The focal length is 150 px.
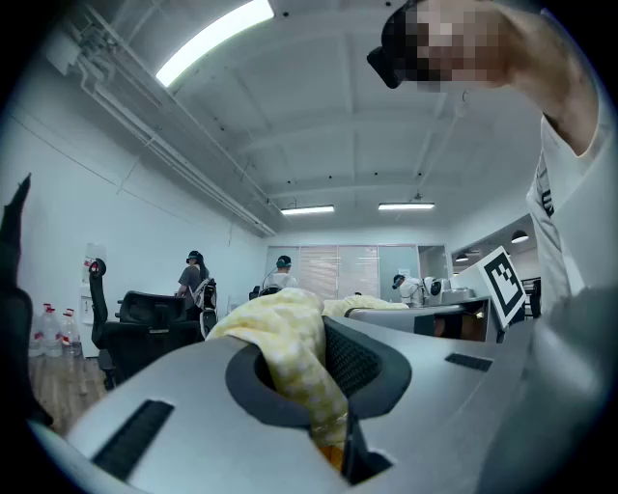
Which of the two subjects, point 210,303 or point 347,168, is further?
point 347,168

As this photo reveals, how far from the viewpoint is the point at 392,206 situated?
252.3 centimetres

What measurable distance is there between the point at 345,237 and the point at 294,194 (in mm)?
1707

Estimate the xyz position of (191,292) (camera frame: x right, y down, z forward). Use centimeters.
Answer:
(-143.0, 57.8, 144.2)

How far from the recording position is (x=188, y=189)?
2079 millimetres

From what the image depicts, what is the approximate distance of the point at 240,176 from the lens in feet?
8.996

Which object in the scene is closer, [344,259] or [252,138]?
[252,138]

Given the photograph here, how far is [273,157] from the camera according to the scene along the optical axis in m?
2.686

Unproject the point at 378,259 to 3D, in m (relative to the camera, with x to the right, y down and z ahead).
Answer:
(1.712, 0.343, 3.436)

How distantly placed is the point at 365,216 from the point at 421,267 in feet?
6.548

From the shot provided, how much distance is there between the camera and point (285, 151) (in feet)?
8.314

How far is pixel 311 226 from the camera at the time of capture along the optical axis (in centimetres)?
411.9

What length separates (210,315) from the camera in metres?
1.554

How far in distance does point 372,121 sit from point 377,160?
91.0 centimetres

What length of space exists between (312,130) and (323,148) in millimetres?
493

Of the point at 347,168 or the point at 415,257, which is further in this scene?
the point at 415,257

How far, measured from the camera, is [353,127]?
1.876 metres

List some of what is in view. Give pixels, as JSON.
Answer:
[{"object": "cloth", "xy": [290, 352]}]
